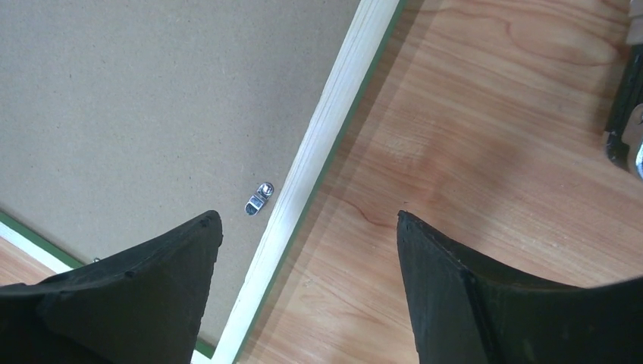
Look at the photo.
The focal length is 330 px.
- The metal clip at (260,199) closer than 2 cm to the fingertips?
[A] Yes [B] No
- B
